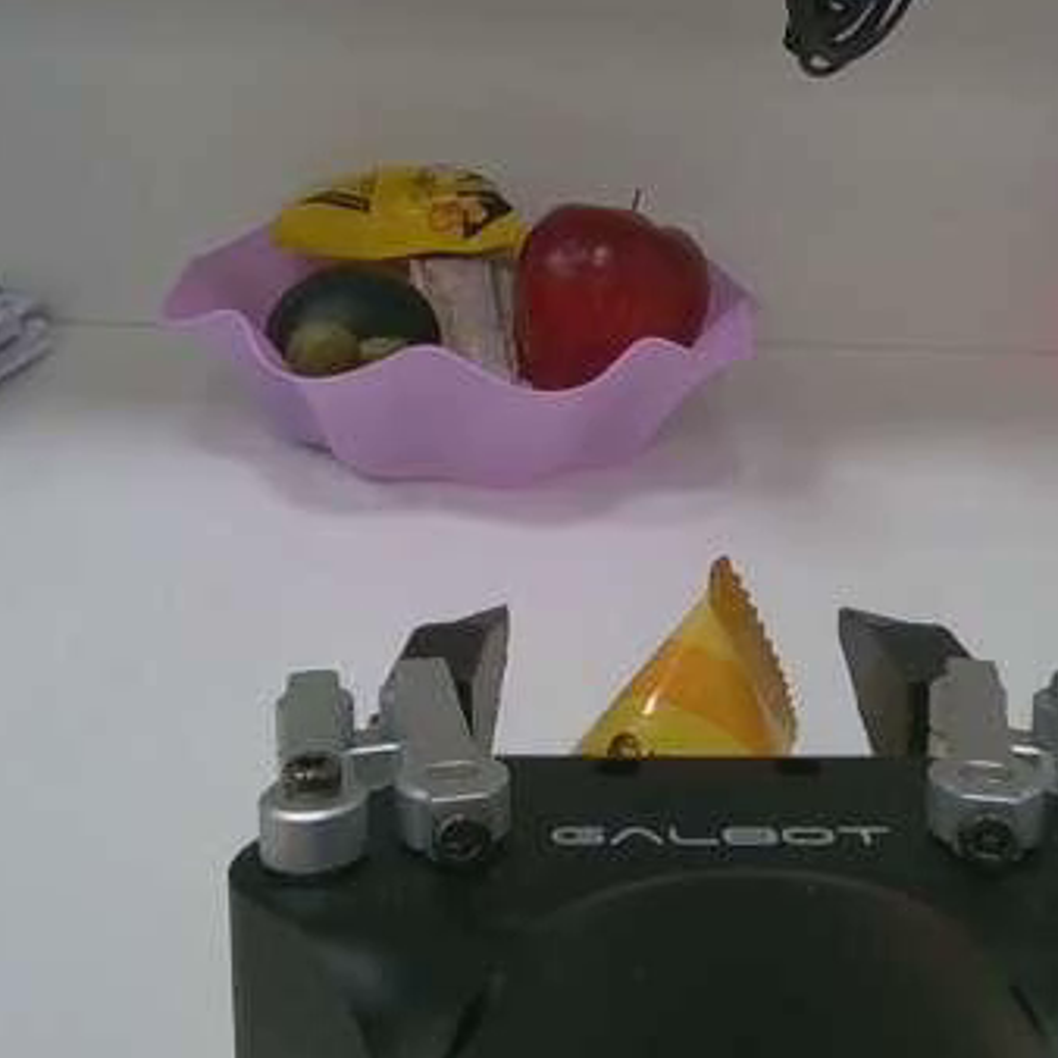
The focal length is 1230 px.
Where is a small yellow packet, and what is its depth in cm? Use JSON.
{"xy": [392, 211], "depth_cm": 46.9}
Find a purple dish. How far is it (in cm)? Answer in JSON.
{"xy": [421, 414], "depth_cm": 39.4}
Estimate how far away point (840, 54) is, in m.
0.351
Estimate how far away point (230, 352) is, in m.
0.404
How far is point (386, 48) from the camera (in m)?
0.537
